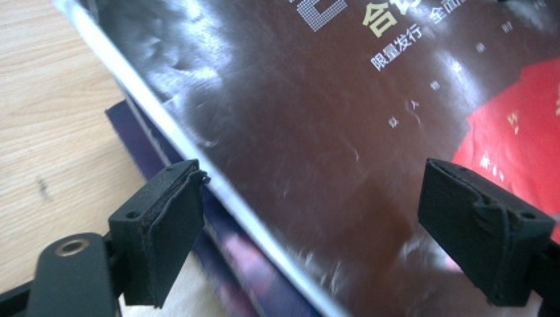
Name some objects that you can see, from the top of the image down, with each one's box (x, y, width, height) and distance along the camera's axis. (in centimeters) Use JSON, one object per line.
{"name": "brown glossy book", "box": [58, 0, 502, 316], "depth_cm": 11.6}
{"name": "dark blue book", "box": [107, 99, 213, 217], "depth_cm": 9.7}

